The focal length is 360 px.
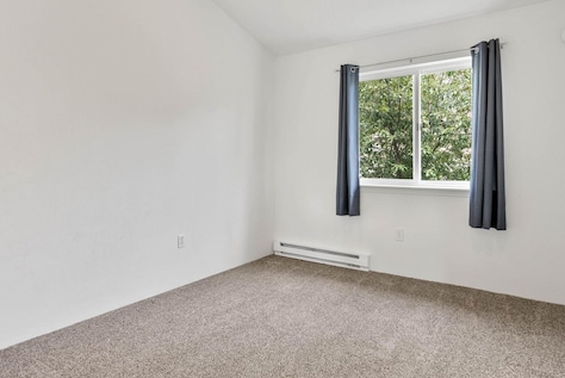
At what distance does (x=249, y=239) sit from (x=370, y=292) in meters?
1.44

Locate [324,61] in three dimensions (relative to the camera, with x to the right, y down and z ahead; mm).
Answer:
(447, -1339, 3730)

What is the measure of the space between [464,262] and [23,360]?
3.08 meters

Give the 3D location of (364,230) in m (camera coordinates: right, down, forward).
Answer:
(0.81, 0.41, 3.58)

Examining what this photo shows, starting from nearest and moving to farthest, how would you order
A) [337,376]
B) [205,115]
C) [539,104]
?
[337,376] → [539,104] → [205,115]

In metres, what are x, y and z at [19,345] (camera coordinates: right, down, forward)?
(-1.51, 0.89, 2.21)

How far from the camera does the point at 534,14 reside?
8.57 ft

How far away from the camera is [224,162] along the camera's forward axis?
357cm

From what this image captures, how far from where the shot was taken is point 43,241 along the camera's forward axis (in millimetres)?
2335

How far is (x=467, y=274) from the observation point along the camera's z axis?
3019 mm

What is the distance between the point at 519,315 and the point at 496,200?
2.72 feet

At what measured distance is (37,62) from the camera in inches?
88.7

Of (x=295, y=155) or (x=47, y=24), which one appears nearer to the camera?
(x=47, y=24)

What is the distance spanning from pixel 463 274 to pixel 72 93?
128 inches

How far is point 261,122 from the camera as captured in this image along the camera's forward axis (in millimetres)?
4019

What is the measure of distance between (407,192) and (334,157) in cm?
82

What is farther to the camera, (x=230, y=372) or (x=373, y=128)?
(x=373, y=128)

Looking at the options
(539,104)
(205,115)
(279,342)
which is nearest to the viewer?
(279,342)

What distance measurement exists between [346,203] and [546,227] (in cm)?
161

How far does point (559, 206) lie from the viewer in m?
2.60

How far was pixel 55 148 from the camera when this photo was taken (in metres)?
2.36

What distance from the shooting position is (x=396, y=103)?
3447mm

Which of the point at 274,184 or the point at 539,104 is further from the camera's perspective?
the point at 274,184
